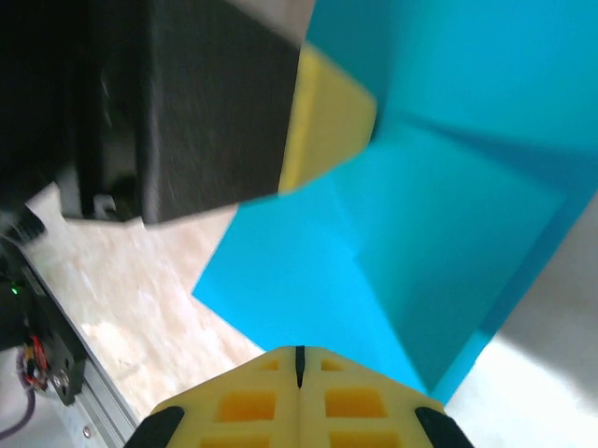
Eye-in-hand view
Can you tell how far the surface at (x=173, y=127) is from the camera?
8.0 centimetres
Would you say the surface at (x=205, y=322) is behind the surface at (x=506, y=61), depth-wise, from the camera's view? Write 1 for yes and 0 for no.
1
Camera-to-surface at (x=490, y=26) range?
9.4 centimetres
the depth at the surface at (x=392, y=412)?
6.2 centimetres
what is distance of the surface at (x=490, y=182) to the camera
9.9 centimetres
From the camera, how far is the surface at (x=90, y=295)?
27.3 centimetres
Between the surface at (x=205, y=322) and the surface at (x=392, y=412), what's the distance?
14.4 centimetres
